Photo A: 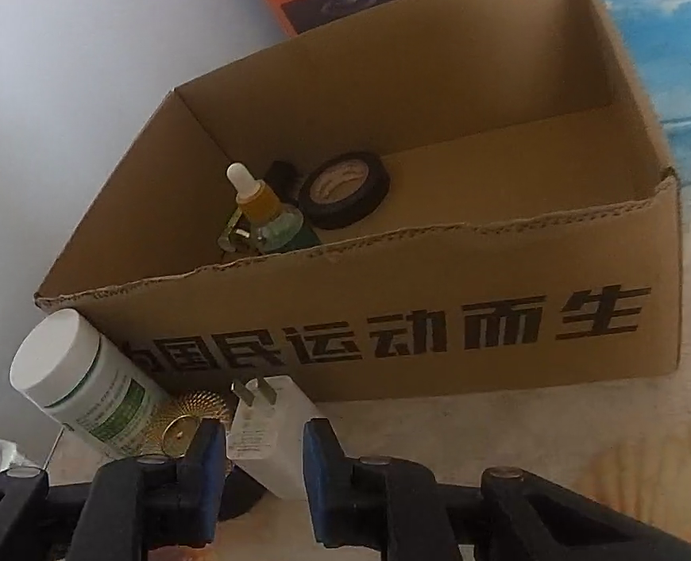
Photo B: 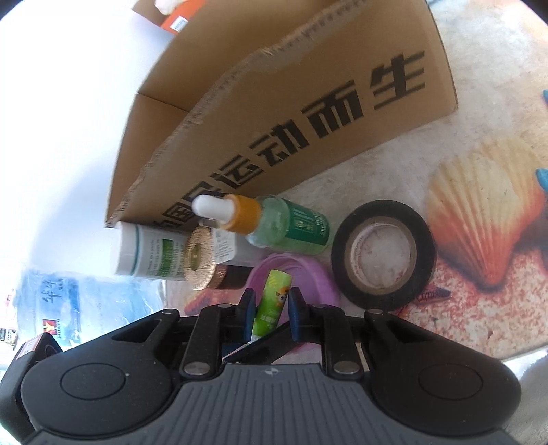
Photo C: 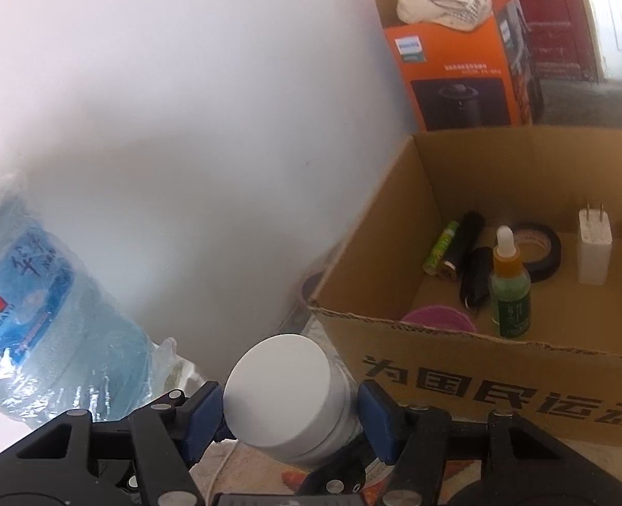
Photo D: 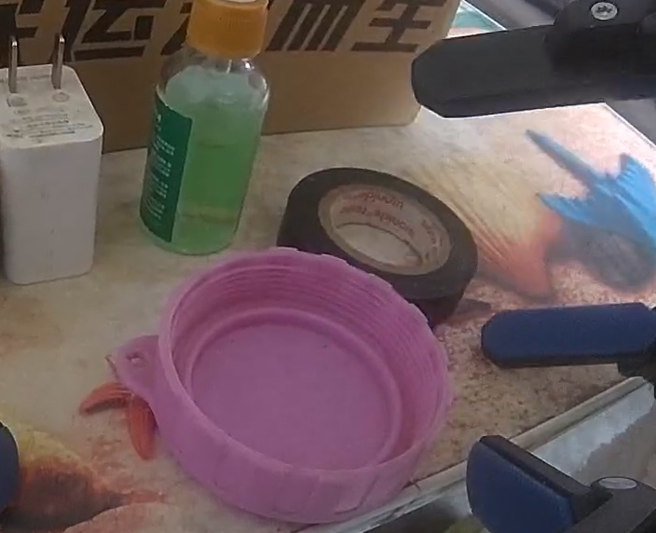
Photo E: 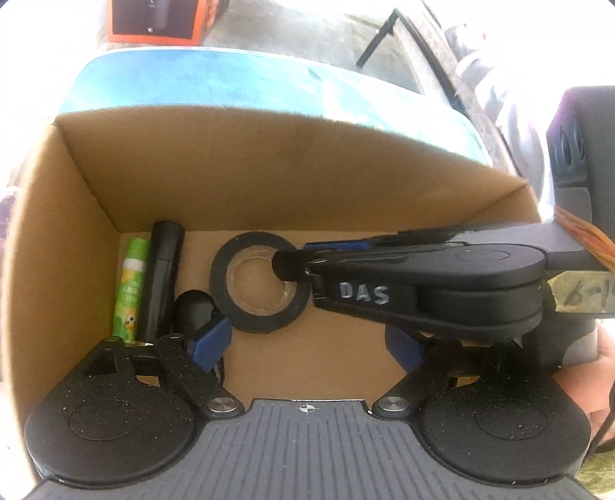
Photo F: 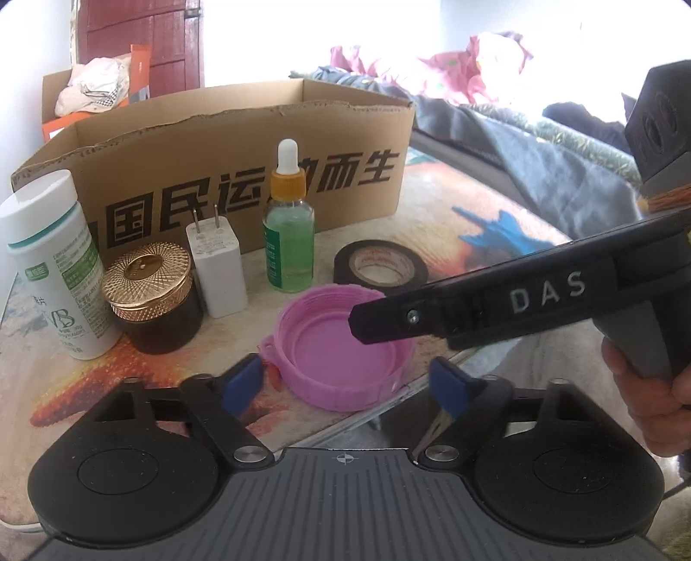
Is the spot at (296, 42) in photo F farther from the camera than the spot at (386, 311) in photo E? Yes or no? Yes.
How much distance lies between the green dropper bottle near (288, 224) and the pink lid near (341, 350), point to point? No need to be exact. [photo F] 0.07 meters.
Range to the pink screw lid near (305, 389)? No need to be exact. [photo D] 0.17 meters.
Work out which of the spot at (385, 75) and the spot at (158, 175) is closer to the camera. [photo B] The spot at (385, 75).
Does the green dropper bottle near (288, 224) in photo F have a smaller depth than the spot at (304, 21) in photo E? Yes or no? Yes.
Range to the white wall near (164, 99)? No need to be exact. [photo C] 0.72 meters.
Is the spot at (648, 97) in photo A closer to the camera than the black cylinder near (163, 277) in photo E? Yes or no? No.
